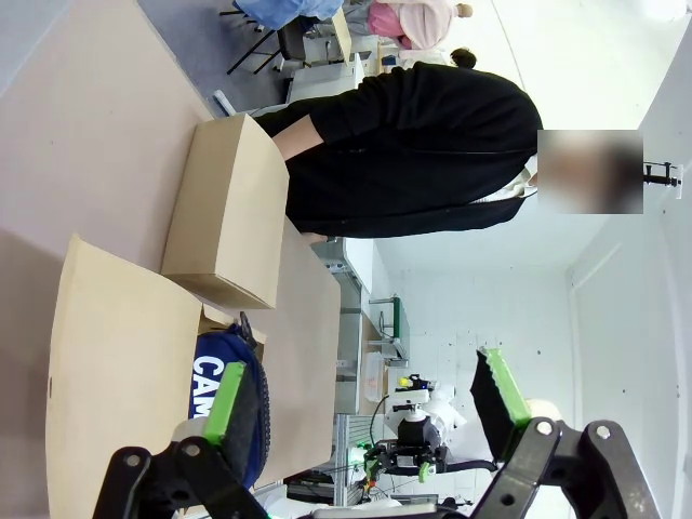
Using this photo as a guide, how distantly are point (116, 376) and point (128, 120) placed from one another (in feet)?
0.994

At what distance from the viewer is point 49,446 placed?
0.187 meters

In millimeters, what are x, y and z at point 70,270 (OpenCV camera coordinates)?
(-198, 4, 234)

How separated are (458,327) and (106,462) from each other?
3719mm

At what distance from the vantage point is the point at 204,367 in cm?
42.6

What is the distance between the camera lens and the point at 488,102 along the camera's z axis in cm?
70.5

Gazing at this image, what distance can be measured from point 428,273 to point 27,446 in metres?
3.892

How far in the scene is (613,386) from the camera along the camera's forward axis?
2.705m

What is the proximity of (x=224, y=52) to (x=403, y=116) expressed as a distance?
177.3 cm

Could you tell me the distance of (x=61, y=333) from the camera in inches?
8.59

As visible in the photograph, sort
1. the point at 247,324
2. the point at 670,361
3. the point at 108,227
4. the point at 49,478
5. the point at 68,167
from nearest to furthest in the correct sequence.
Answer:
the point at 49,478 → the point at 68,167 → the point at 108,227 → the point at 247,324 → the point at 670,361

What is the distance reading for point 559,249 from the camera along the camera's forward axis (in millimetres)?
3414

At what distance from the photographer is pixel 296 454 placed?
883 millimetres

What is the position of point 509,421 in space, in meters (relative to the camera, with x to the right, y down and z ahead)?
(0.047, 0.045, 0.101)

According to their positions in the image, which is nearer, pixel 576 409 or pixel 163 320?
pixel 163 320

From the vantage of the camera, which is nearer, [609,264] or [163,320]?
[163,320]

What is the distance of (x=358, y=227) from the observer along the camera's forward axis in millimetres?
913
